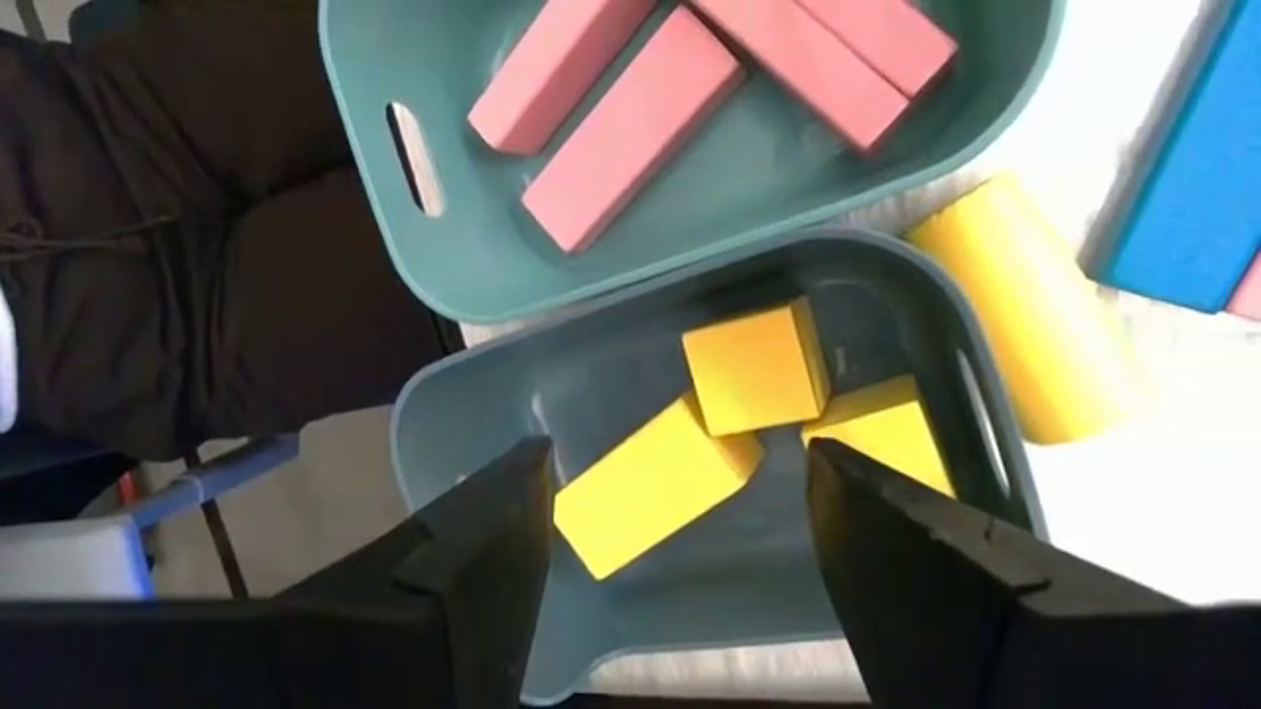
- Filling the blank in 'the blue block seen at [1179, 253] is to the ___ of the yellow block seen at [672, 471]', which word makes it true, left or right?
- right
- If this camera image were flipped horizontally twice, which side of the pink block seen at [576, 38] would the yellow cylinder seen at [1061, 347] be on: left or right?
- right
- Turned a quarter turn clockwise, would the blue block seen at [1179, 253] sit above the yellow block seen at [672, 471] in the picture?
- no
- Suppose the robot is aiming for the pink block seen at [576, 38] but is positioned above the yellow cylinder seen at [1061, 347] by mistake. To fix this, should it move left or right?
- left
